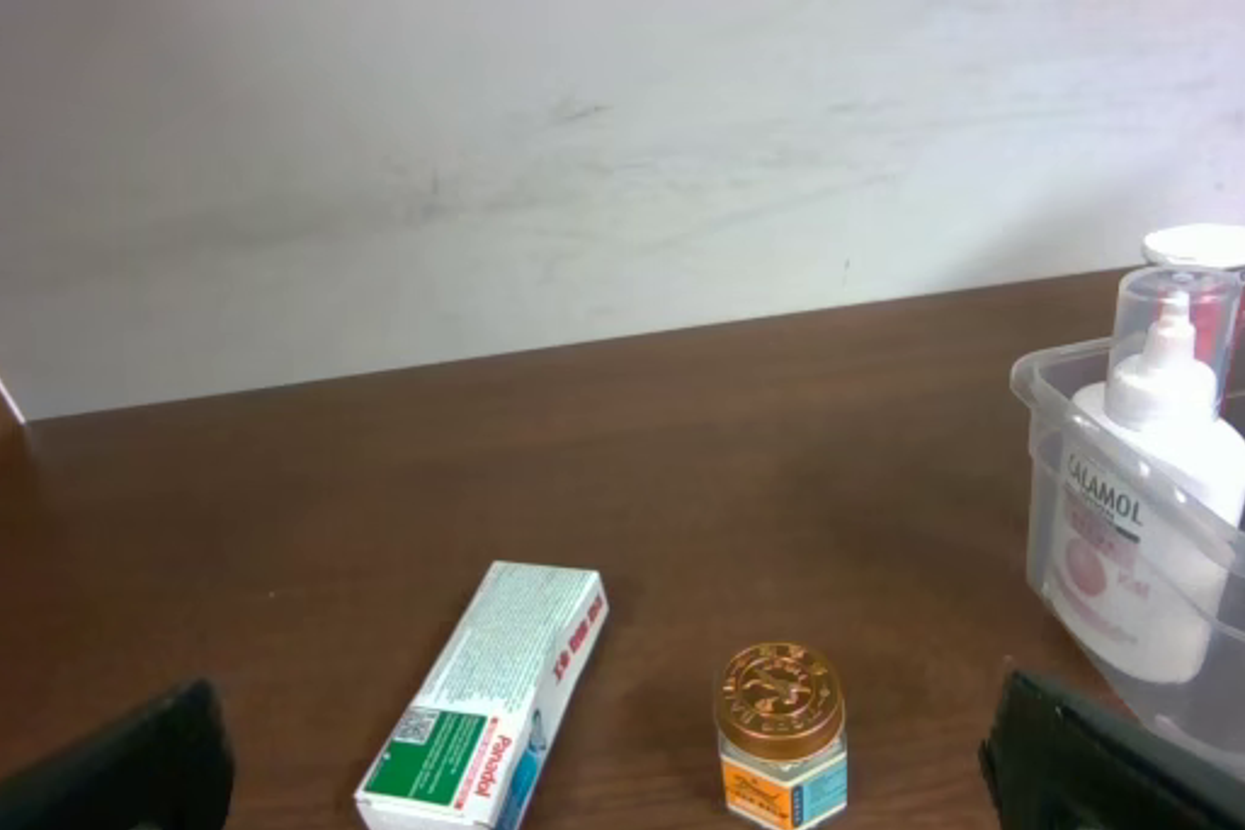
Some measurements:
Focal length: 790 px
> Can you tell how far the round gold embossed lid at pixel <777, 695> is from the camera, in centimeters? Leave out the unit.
24.1
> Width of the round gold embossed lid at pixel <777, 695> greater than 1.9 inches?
no
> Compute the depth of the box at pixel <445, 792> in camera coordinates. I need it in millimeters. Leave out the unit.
258
